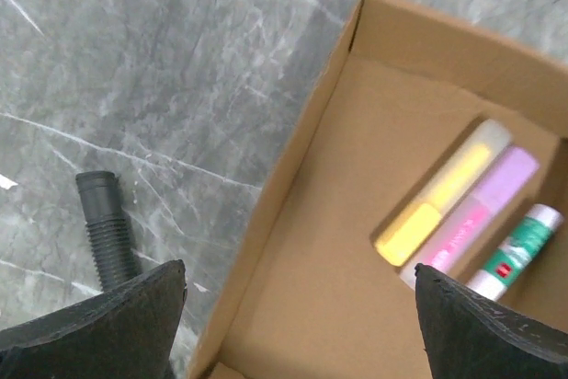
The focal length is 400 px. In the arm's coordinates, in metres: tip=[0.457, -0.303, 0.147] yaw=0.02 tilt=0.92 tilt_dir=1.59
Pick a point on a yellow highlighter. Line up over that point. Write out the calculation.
Yellow highlighter: at (401, 239)
Where the gripper would land: (308, 255)
Offset right in the image ≈ 0.061 m
Offset up in the image ≈ 0.012 m
Image right, in the arm's axes = (cos(yaw), sin(yaw)) = (cos(0.02), sin(0.02)) = (1.000, 0.020)
Image up, in the arm's axes = (-sin(yaw), cos(yaw)) = (-0.020, 1.000)
Move = offset right × image right + offset up × image up = 0.061 × (1.000, 0.020) + 0.012 × (-0.020, 1.000) = (0.061, 0.013) m
New position = tip + move = (0.457, -0.303) + (0.061, 0.013) = (0.518, -0.290) m
Distance to move = √(0.061² + 0.013²) = 0.062 m
Lined up before moving (within 0.02 m)? 0.062 ≥ 0.02, so no
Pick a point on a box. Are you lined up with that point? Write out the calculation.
Box: at (309, 372)
Where the gripper would land: (308, 255)
Offset right in the image ≈ 0.001 m
Offset up in the image ≈ -0.082 m
Image right, in the arm's axes = (cos(yaw), sin(yaw)) = (cos(0.02), sin(0.02)) = (1.000, 0.020)
Image up, in the arm's axes = (-sin(yaw), cos(yaw)) = (-0.020, 1.000)
Move = offset right × image right + offset up × image up = 0.001 × (1.000, 0.020) + (-0.082) × (-0.020, 1.000) = (0.003, -0.082) m
New position = tip + move = (0.457, -0.303) + (0.003, -0.082) = (0.460, -0.385) m
Distance to move = √(0.003² + (-0.082)²) = 0.082 m
Lined up (within 0.02 m)? 0.082 ≥ 0.02, so no
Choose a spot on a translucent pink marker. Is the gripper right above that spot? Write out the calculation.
Translucent pink marker: at (515, 167)
Where the gripper would land: (308, 255)
Offset right in the image ≈ 0.135 m
Offset up in the image ≈ 0.058 m
Image right, in the arm's axes = (cos(yaw), sin(yaw)) = (cos(0.02), sin(0.02)) = (1.000, 0.020)
Image up, in the arm's axes = (-sin(yaw), cos(yaw)) = (-0.020, 1.000)
Move = offset right × image right + offset up × image up = 0.135 × (1.000, 0.020) + 0.058 × (-0.020, 1.000) = (0.134, 0.061) m
New position = tip + move = (0.457, -0.303) + (0.134, 0.061) = (0.591, -0.242) m
Distance to move = √(0.134² + 0.061²) = 0.147 m
Lined up (within 0.02 m)? 0.147 ≥ 0.02, so no
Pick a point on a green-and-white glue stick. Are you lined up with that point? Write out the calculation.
Green-and-white glue stick: at (520, 247)
Where the gripper would land: (308, 255)
Offset right in the image ≈ 0.139 m
Offset up in the image ≈ 0.006 m
Image right, in the arm's axes = (cos(yaw), sin(yaw)) = (cos(0.02), sin(0.02)) = (1.000, 0.020)
Image up, in the arm's axes = (-sin(yaw), cos(yaw)) = (-0.020, 1.000)
Move = offset right × image right + offset up × image up = 0.139 × (1.000, 0.020) + 0.006 × (-0.020, 1.000) = (0.139, 0.009) m
New position = tip + move = (0.457, -0.303) + (0.139, 0.009) = (0.596, -0.294) m
Distance to move = √(0.139² + 0.009²) = 0.139 m
Lined up (within 0.02 m)? 0.139 ≥ 0.02, so no
